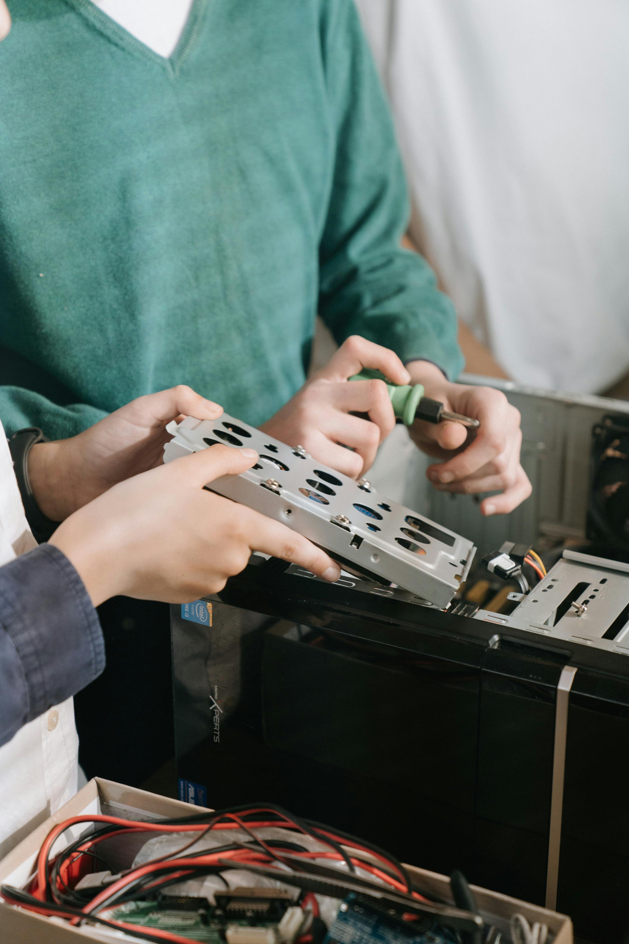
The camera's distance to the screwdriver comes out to seventy-six centimetres.
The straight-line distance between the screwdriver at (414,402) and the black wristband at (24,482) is twenty-seven centimetres.
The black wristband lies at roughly seventy-three centimetres from the camera.
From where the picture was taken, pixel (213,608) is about sixty-four centimetres away.
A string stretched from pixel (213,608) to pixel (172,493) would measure nine centimetres.
